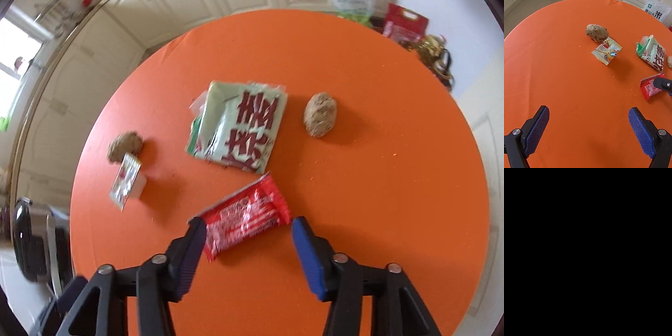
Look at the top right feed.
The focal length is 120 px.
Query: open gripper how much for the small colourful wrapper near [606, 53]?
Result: 4 centimetres.
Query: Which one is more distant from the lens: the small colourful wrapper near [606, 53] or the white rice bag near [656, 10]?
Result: The white rice bag.
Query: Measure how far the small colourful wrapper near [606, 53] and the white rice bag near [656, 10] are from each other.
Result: 152 centimetres.
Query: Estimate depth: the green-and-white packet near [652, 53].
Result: 26 centimetres.
